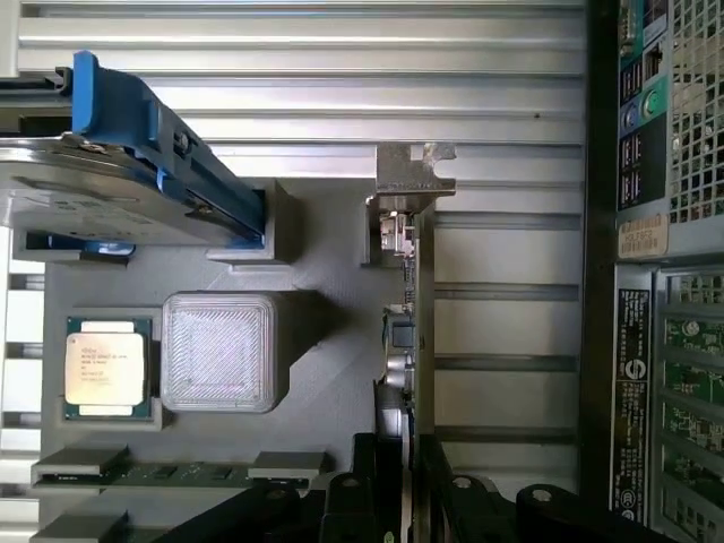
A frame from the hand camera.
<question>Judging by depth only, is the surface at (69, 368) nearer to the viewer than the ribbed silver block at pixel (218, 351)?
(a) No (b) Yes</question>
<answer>a</answer>
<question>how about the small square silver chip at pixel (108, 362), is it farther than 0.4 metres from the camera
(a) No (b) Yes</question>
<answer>a</answer>
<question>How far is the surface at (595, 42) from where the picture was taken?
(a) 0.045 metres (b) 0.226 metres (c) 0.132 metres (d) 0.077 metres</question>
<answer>b</answer>
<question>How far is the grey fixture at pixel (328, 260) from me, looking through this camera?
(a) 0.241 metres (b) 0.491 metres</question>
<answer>a</answer>
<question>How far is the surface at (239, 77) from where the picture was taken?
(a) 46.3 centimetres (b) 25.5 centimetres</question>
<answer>b</answer>
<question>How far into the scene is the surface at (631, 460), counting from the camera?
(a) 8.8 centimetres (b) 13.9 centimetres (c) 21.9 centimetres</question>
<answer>c</answer>
